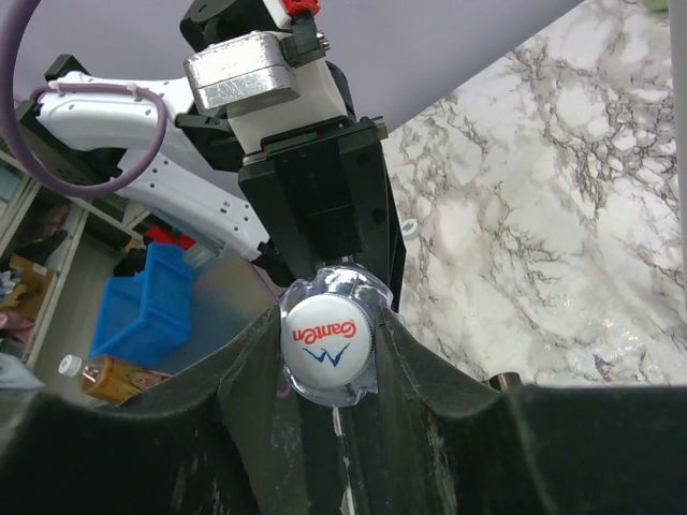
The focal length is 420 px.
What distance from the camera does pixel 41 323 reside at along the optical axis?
1977 mm

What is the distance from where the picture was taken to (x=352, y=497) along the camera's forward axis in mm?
468

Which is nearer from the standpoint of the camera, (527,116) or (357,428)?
(357,428)

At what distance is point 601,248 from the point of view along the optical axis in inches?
17.54

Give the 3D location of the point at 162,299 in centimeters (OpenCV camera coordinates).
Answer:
(-35.3, 7.6, 80.4)

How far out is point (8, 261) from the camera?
2087 mm

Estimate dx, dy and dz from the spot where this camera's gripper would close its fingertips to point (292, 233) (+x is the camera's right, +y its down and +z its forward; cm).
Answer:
(-2.4, -3.4, 8.0)

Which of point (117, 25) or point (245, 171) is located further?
point (117, 25)

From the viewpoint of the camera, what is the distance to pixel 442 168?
0.648 metres

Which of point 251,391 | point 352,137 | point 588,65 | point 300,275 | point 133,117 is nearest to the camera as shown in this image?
point 251,391

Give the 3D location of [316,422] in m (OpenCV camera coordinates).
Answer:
(-0.040, 0.211, 0.547)

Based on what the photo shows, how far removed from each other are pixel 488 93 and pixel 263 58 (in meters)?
0.592

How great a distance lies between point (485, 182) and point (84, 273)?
2.662 metres

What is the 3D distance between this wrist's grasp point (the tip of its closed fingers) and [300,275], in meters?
0.092

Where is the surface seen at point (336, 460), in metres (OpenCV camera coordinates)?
(-0.012, 0.241, 0.503)

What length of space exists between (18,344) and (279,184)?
7.209 feet

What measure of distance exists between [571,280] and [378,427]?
0.895ft

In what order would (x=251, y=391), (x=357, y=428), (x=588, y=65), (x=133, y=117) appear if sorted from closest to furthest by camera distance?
(x=251, y=391)
(x=133, y=117)
(x=357, y=428)
(x=588, y=65)

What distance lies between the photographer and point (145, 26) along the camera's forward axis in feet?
2.012

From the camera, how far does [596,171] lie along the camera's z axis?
495 mm

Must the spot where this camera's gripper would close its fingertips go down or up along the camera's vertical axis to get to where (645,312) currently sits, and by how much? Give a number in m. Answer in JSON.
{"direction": "down", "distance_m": 0.030}

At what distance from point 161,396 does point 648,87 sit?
63.7 centimetres

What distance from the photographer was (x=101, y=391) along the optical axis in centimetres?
65.8

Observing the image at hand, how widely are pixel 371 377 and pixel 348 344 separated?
2.0cm

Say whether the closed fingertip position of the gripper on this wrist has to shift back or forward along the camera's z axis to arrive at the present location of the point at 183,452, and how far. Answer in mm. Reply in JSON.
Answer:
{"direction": "back", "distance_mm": 95}

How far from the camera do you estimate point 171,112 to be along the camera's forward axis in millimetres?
346
